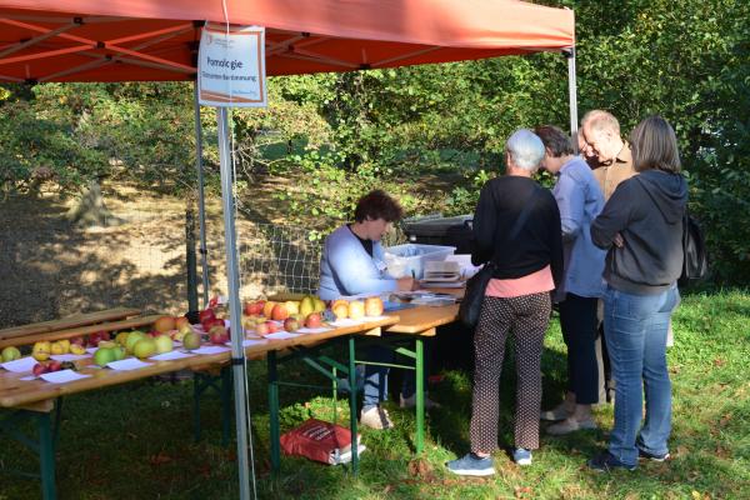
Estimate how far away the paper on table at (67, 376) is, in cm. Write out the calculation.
Opposite edges: (38, 376), (90, 376)
Physical size ≈ 20.4 cm
Apparent size = 90 − 38 = 52 px
Focal length ≈ 880 px
Distance from the camera = focal length × physical size ÷ apparent size = 880 × 20.4 ÷ 52 = 345.2 cm
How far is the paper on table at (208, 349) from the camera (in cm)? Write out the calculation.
Opposite edges: (191, 350), (230, 350)
Physical size ≈ 17.6 cm
Apparent size = 230 − 191 = 39 px
Distance from the camera = focal length × physical size ÷ apparent size = 880 × 17.6 ÷ 39 = 397.1 cm
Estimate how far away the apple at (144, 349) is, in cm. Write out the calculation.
Opposite edges: (132, 348), (156, 348)
Physical size ≈ 10.4 cm
Apparent size = 156 − 132 = 24 px
Distance from the camera = focal length × physical size ÷ apparent size = 880 × 10.4 ÷ 24 = 381.3 cm
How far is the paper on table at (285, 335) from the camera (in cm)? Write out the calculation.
Opposite edges: (264, 335), (302, 334)
Physical size ≈ 17.8 cm
Apparent size = √((302 − 264)² + (335 − 334)²) = 38 px
Distance from the camera = focal length × physical size ÷ apparent size = 880 × 17.8 ÷ 38 = 412.2 cm
